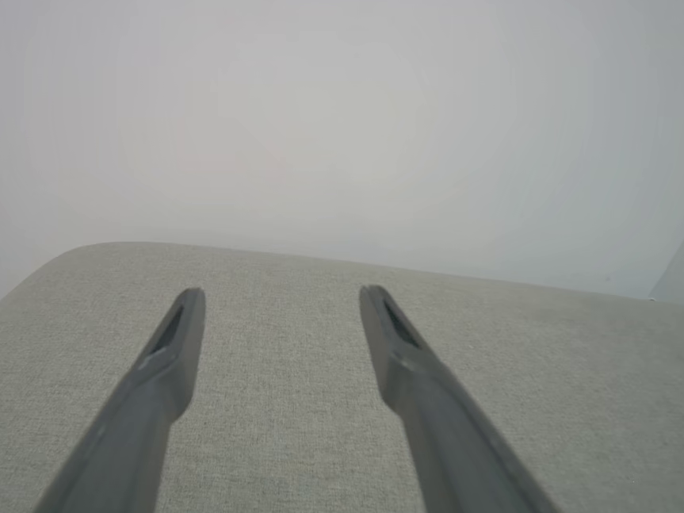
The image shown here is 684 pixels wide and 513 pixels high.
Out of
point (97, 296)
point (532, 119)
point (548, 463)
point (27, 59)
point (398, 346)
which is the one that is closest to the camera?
point (398, 346)

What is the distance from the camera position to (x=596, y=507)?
0.256 metres

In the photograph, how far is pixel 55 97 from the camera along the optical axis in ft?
1.605

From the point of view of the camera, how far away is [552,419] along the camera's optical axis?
0.309 metres

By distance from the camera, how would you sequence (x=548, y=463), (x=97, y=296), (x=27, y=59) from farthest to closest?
(x=27, y=59), (x=97, y=296), (x=548, y=463)

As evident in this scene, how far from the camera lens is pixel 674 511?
262 millimetres

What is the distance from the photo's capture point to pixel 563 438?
295 mm

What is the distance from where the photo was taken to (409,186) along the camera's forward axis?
644 millimetres

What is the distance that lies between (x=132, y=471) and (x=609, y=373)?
1.335 ft

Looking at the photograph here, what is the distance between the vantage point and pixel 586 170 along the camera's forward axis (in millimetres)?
678

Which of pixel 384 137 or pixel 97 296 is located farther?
pixel 384 137

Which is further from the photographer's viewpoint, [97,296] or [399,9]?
[399,9]

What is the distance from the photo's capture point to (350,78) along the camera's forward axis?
0.550 meters

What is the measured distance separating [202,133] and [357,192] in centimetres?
25.9

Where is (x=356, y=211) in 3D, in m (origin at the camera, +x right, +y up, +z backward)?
(0.021, 0.076, -0.649)

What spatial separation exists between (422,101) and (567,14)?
0.727ft

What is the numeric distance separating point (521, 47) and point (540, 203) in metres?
0.254

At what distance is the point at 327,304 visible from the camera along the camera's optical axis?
39.6 cm

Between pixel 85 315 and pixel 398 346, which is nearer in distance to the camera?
pixel 398 346

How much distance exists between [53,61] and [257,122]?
0.979 feet

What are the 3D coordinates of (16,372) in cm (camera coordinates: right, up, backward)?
(-24.7, -9.0, -26.1)

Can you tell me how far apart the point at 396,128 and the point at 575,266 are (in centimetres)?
43.3

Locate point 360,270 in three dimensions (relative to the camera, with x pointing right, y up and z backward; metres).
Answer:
(0.019, -0.016, -0.474)
